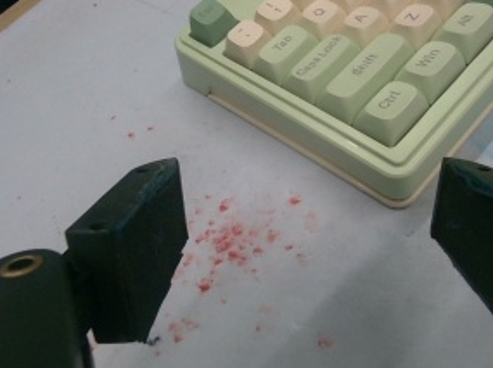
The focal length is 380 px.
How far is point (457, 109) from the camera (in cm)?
13.4
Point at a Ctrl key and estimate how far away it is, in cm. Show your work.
Pixel: (396, 107)
Edges: (369, 136), (416, 89)
Size in the image = √((416 − 369)² + (136 − 89)²) = 66 px
Real size ≈ 2.2 cm
Distance from the camera = focal length × real size ÷ size in the image = 380 × 2.2 ÷ 66 = 12.7 cm
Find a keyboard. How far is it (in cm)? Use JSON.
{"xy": [371, 80], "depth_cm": 13.9}
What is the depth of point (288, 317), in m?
0.134
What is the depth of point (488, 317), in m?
0.117
